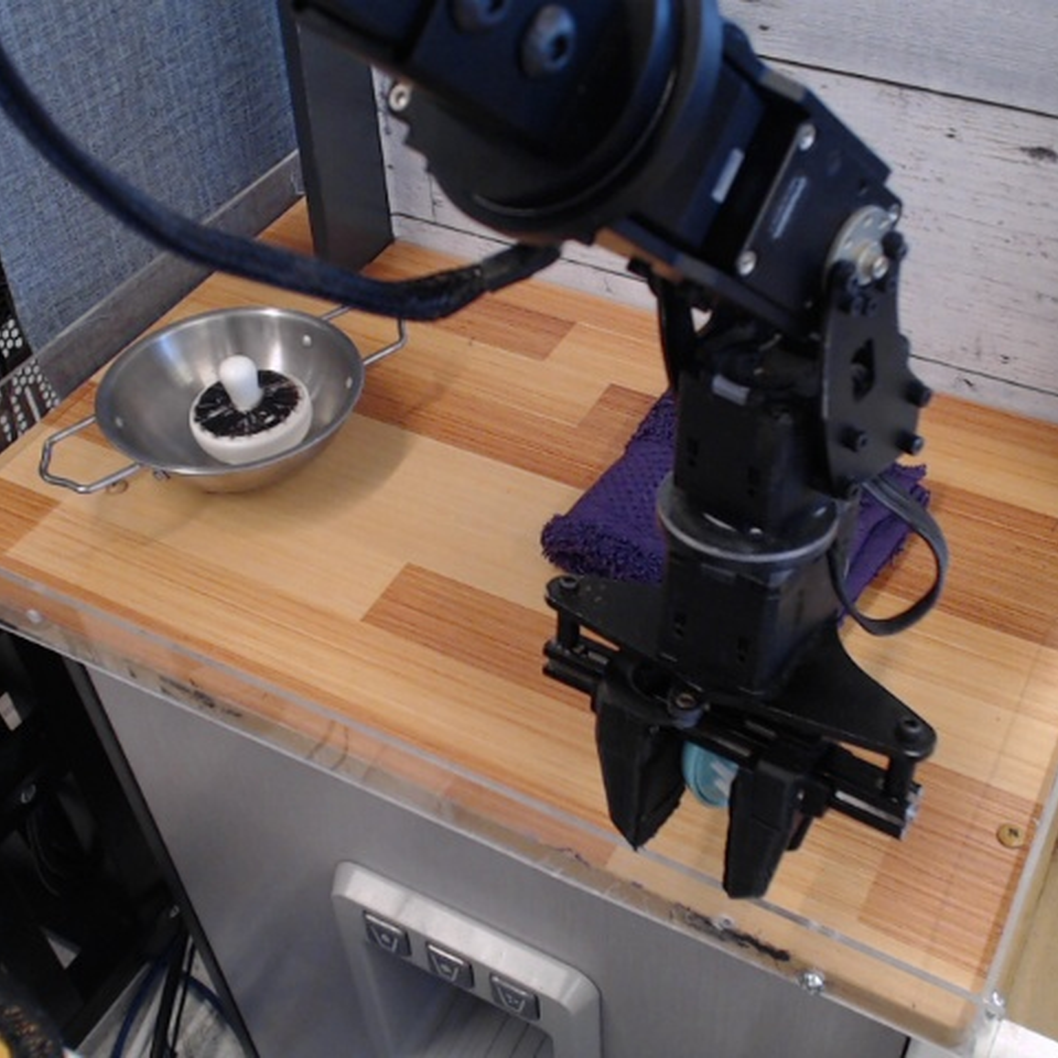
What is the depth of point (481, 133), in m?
0.187
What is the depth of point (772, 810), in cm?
31.6
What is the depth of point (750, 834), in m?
0.324
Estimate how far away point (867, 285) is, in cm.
25.0
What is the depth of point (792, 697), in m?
0.309
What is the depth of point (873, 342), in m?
0.260
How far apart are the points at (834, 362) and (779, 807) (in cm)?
11.5
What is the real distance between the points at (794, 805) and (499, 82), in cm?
19.8
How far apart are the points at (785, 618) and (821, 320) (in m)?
0.080
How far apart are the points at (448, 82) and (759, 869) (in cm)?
22.6
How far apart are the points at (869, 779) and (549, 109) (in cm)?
19.3
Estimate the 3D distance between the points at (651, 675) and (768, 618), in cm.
4.9
